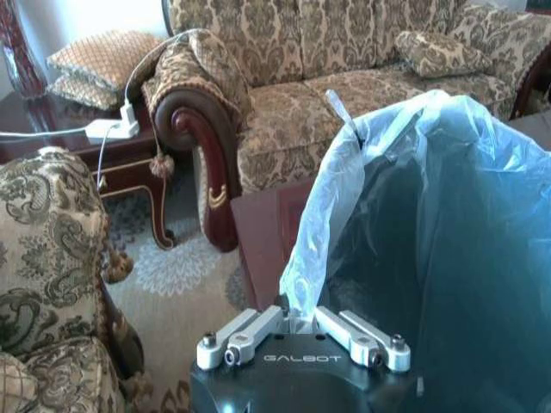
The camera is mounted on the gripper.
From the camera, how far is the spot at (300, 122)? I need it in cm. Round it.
135
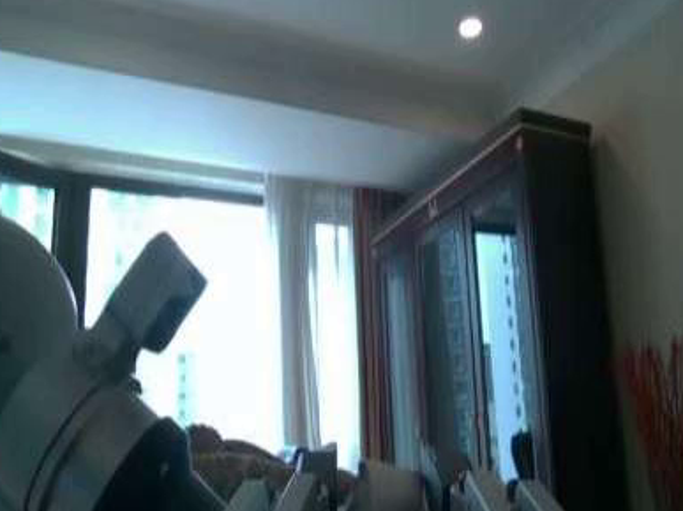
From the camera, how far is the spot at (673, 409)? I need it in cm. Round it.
210
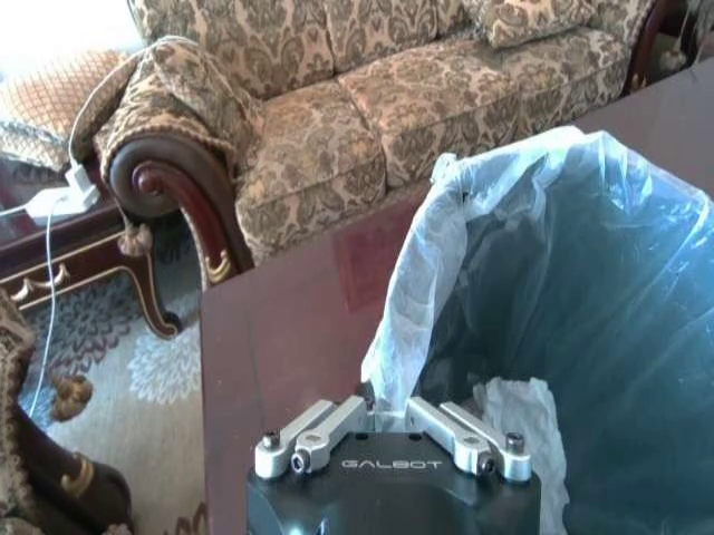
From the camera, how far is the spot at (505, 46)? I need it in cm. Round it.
149
